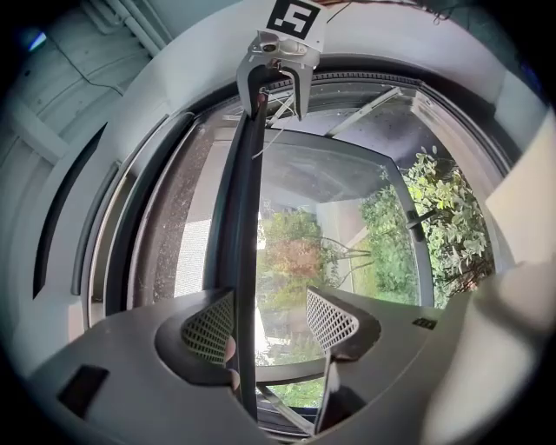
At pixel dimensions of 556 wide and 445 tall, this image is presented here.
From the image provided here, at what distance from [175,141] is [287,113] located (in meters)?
0.359

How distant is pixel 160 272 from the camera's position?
197mm

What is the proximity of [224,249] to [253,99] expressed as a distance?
23.1 centimetres

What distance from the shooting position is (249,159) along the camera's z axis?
0.483ft

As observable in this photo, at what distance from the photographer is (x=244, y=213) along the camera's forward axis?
12.8 cm

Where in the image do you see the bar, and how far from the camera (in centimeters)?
(248,218), 12.7 centimeters

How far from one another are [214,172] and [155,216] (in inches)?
8.22

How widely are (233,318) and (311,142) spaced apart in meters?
0.532

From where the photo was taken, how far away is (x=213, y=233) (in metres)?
0.123

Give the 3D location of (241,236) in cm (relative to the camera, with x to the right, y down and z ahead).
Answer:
(-3.3, 1.4, 12.1)

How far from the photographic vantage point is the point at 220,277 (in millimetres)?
112

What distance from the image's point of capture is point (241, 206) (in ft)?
0.426

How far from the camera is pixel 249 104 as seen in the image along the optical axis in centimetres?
17.2

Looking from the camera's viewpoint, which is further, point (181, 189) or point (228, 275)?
point (181, 189)

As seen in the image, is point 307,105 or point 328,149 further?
point 328,149

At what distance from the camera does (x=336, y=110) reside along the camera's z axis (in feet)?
1.135

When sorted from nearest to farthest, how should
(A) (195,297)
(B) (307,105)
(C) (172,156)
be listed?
(A) (195,297) < (B) (307,105) < (C) (172,156)

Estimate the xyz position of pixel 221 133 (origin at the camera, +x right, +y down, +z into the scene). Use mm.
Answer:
(-192, -306, 387)
